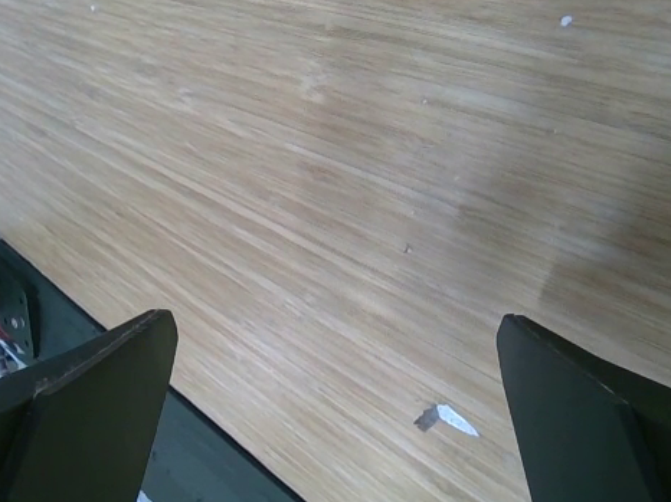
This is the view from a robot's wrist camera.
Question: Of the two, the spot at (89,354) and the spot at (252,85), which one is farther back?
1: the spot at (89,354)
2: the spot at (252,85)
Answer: 2: the spot at (252,85)

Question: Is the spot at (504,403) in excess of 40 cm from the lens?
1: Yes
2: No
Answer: 2: No

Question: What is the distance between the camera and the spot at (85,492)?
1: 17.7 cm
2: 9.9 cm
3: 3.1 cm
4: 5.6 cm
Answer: 2: 9.9 cm

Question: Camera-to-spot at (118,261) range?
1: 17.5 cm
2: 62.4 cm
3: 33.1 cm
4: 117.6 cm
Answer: 3: 33.1 cm

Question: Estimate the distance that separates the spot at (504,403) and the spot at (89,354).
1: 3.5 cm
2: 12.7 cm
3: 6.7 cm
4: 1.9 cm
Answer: 2: 12.7 cm

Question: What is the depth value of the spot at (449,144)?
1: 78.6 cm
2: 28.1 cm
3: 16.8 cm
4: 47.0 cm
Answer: 3: 16.8 cm

